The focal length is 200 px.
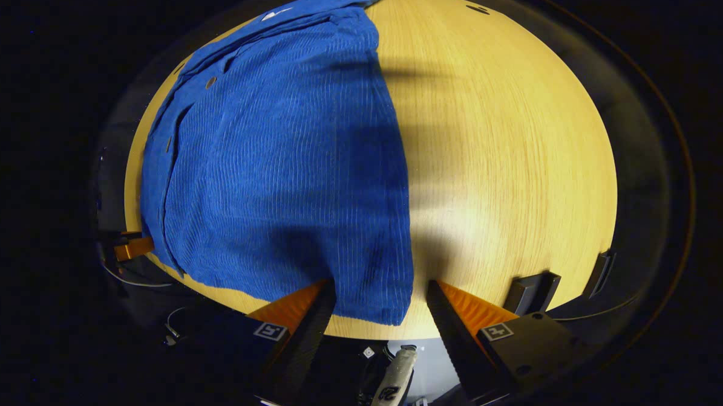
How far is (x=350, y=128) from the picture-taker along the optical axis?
0.416ft

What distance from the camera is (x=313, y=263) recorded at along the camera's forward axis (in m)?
0.134

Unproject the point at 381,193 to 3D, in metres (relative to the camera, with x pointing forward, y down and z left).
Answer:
(0.127, -0.007, -0.013)

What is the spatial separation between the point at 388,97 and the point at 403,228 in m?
0.110

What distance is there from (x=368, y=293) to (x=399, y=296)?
0.024 meters

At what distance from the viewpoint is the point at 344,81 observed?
4.93 inches

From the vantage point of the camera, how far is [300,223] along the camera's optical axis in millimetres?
133

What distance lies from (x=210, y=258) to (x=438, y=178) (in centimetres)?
21.6

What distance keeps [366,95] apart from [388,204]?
0.093m

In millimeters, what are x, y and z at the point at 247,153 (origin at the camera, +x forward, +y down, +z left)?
(135, -47, 94)

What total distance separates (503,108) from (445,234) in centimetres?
14.0

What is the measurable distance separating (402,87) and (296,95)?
8.7 centimetres

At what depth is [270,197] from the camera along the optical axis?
0.133 m

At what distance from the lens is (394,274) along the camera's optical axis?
0.128 meters

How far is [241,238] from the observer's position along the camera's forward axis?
14.0 cm

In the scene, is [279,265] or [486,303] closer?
[486,303]

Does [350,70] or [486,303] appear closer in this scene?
[486,303]

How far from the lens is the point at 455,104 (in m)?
0.125

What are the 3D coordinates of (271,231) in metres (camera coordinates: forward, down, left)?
(0.137, 0.024, 0.069)

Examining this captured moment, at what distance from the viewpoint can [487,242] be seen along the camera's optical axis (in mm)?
125

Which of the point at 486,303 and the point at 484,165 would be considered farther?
the point at 484,165
